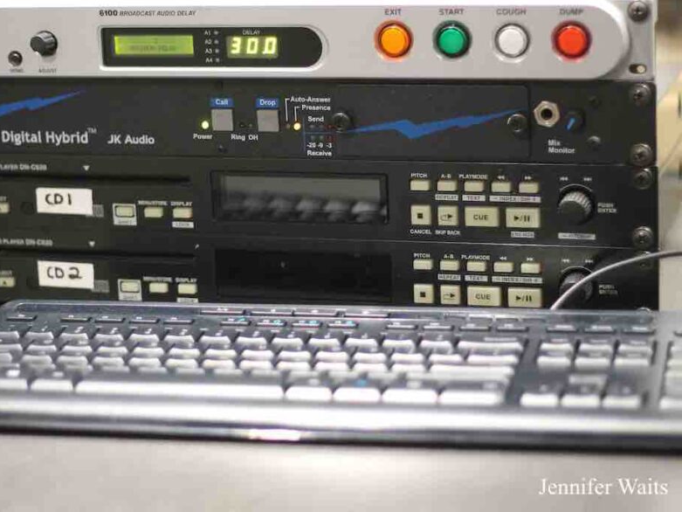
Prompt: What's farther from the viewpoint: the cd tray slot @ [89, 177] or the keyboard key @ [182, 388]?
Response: the cd tray slot

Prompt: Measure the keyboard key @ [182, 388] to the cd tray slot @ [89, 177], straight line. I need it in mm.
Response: 233 mm

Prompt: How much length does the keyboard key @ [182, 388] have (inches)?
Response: 4.2 in

